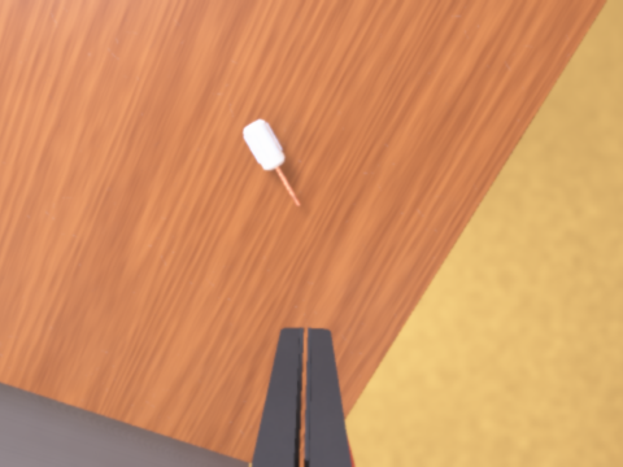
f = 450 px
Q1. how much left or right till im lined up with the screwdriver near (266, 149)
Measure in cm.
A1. 4.0 cm left

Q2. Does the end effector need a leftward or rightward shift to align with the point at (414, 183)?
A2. right

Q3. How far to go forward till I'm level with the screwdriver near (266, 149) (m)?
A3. 0.260 m

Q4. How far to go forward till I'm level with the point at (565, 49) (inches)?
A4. 13.5 in

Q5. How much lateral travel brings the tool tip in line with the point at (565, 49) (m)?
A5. 0.229 m right

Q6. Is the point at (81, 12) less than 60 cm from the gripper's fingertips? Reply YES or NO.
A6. YES

